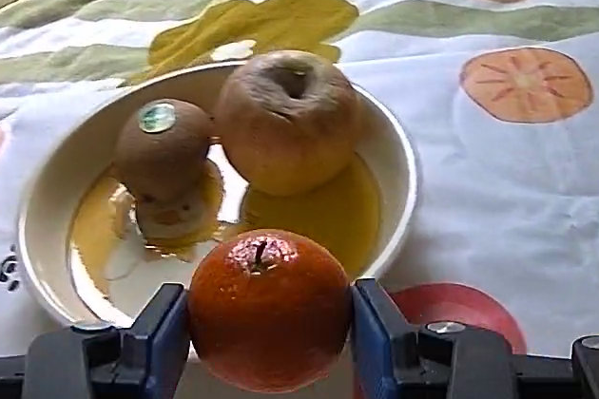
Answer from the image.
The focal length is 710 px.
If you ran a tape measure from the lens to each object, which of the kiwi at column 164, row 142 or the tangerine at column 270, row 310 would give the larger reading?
the kiwi
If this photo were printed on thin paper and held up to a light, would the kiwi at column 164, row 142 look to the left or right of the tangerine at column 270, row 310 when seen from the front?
left
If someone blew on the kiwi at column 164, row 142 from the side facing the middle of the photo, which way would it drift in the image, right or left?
left
